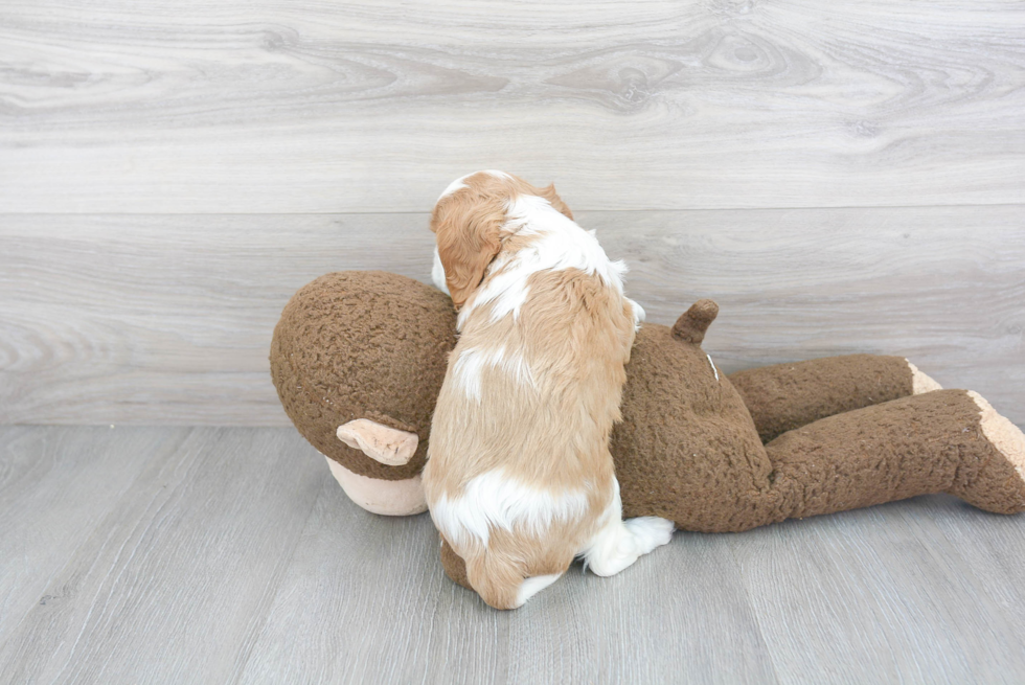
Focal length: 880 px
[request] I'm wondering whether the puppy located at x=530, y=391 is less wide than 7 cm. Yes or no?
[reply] no
